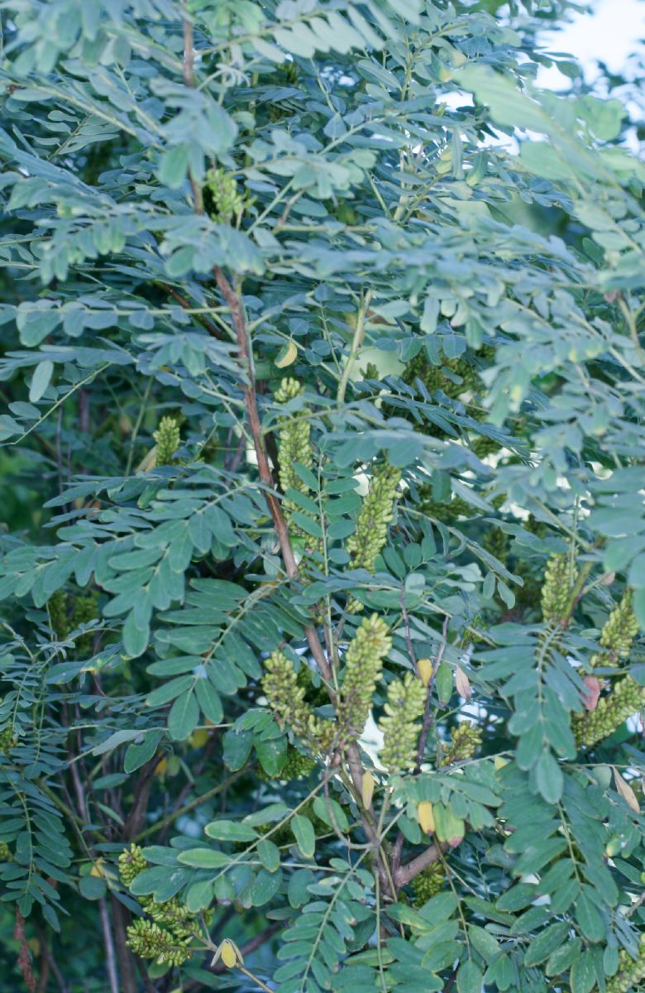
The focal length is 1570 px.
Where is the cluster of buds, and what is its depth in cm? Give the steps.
Position in the image: (293, 448)
Opposite edges: (289, 378), (297, 533)
Span in pixels = sqrt((297 - 289)^2 + (533 - 378)^2) = 155 px
Real span ≈ 14.1 cm
Distance = focal length * real span / span in pixels = 1570 * 14.1 / 155 = 142.8 cm
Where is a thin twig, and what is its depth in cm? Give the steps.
Position in the image: (189, 83)
Opposite edges: (185, 20), (198, 213)
Span in pixels = sqrt((198 - 185)^2 + (213 - 20)^2) = 193 px
Real span ≈ 15.8 cm
Distance = focal length * real span / span in pixels = 1570 * 15.8 / 193 = 128.5 cm
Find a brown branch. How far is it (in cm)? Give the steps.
Position in the image: (283, 534)
Opposite edges: (218, 266), (392, 897)
Span in pixels = sqrt((392 - 218)^2 + (897 - 266)^2) = 655 px
Real span ≈ 58.7 cm
Distance = focal length * real span / span in pixels = 1570 * 58.7 / 655 = 140.7 cm
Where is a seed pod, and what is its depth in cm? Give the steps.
Position in the image: (402, 723)
Opposite edges: (395, 770), (408, 672)
Span in pixels = sqrt((408 - 395)^2 + (770 - 672)^2) = 99 px
Real span ≈ 8.4 cm
Distance = focal length * real span / span in pixels = 1570 * 8.4 / 99 = 133.2 cm
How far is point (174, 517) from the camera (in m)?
1.354
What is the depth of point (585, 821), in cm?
136.8
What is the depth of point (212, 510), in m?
1.358
